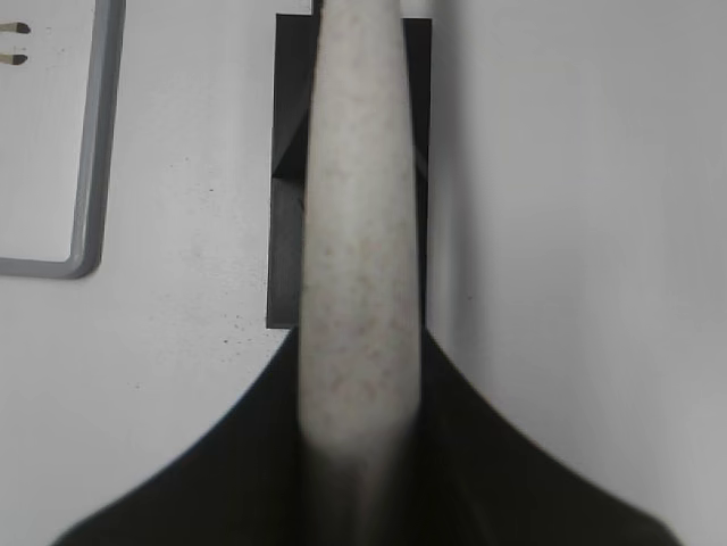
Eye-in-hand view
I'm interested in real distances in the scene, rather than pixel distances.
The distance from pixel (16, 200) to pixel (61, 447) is twelve centimetres.
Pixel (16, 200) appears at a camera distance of twenty-seven centimetres.
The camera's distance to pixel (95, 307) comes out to twenty-eight centimetres.
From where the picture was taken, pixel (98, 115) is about twenty-eight centimetres away.
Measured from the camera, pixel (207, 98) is twenty-eight centimetres away.
